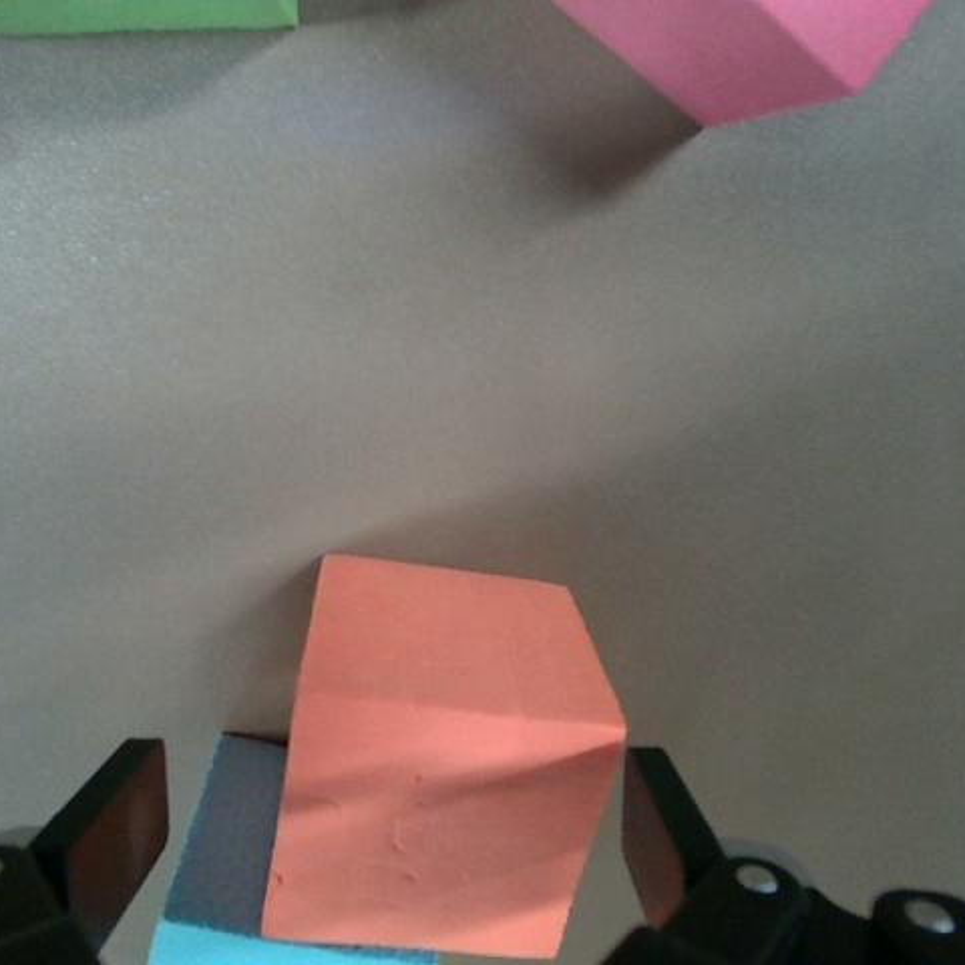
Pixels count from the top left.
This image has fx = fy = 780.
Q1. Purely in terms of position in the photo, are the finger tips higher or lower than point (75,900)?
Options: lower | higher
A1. higher

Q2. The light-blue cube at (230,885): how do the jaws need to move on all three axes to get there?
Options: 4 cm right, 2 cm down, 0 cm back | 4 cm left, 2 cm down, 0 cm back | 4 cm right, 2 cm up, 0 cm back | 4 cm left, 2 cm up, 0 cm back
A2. 4 cm left, 2 cm down, 0 cm back

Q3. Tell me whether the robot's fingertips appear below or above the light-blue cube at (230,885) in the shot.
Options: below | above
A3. above

